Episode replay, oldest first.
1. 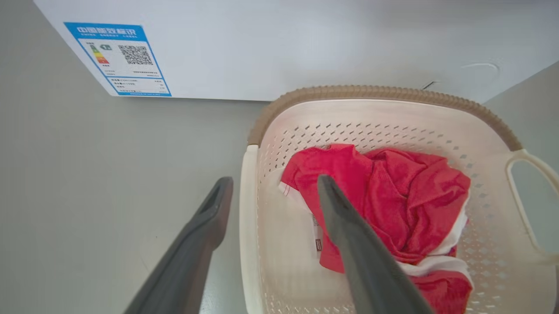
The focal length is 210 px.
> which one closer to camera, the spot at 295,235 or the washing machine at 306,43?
the washing machine at 306,43
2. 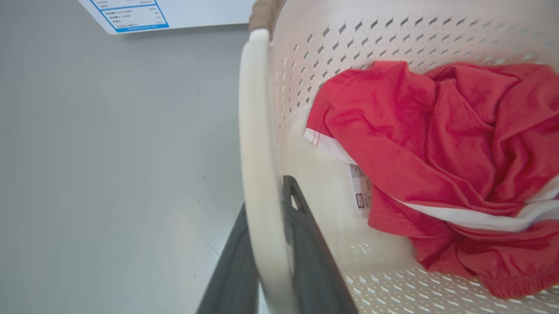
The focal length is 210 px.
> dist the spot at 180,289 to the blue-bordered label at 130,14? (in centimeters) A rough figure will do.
~29 cm
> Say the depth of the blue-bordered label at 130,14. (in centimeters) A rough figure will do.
~22 cm
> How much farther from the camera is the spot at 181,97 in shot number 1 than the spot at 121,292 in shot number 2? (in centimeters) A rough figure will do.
11 cm
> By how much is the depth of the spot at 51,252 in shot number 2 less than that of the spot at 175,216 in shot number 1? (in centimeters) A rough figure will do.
8 cm
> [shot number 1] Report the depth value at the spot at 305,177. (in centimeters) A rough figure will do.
~30 cm
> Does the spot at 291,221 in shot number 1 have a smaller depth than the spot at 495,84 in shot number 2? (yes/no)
no
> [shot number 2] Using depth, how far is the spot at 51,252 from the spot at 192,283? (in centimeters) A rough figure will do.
~14 cm
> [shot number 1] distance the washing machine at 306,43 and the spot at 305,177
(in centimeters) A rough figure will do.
~16 cm
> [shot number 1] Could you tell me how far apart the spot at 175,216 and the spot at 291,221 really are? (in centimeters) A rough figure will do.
~15 cm
